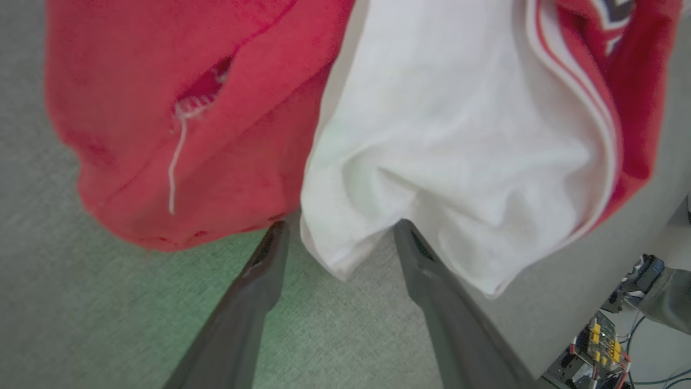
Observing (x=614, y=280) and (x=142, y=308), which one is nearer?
(x=142, y=308)

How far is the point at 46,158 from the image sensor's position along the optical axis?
0.105 m

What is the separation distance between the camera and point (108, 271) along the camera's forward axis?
11.0cm

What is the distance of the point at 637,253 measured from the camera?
0.198 meters

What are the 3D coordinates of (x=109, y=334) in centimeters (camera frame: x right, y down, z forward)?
(-10.2, 6.4, 11.0)

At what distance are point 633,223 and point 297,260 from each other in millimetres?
257

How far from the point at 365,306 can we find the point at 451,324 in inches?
3.15

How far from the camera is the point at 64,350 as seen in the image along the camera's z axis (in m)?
0.107

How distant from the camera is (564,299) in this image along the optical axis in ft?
0.583

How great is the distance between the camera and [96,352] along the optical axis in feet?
0.359

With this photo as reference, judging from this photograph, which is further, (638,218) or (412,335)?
(638,218)

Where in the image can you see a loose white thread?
[172, 181]

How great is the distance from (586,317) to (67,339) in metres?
0.307

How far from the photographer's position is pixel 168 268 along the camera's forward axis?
0.115 meters

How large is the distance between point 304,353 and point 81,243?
111 mm

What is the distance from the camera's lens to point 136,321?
0.113 metres

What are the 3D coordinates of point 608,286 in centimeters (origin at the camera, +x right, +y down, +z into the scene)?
(19.9, 7.4, 18.9)

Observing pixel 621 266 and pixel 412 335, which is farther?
pixel 621 266
